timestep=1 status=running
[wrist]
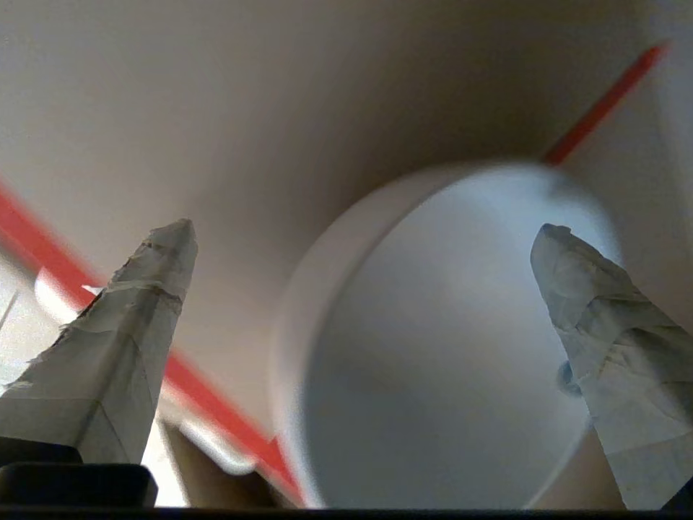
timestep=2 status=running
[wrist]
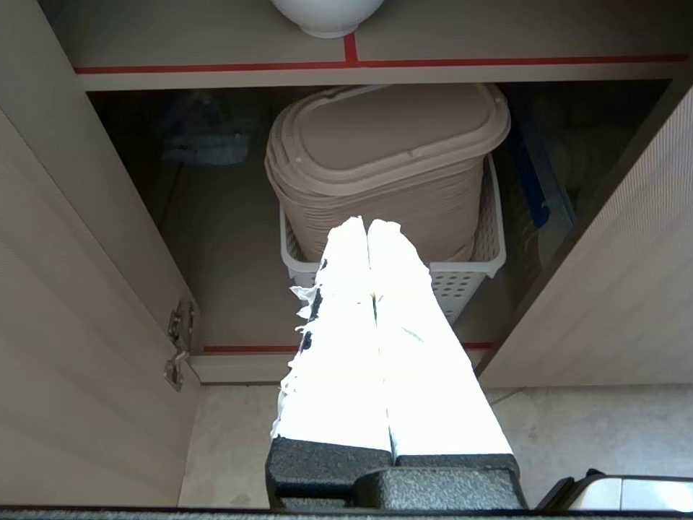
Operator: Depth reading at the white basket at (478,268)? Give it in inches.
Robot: 21.0 inches
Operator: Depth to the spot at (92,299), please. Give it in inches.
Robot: 15.1 inches
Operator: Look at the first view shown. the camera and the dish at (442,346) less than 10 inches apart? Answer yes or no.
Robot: yes
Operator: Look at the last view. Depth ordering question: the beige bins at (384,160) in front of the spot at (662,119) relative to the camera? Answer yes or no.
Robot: no
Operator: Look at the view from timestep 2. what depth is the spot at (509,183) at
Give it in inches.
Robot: 25.5 inches
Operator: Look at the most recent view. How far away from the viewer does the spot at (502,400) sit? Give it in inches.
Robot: 28.9 inches
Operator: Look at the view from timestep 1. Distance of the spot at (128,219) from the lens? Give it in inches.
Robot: 5.2 inches
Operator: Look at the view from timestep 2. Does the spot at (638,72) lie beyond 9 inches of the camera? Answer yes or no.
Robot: yes
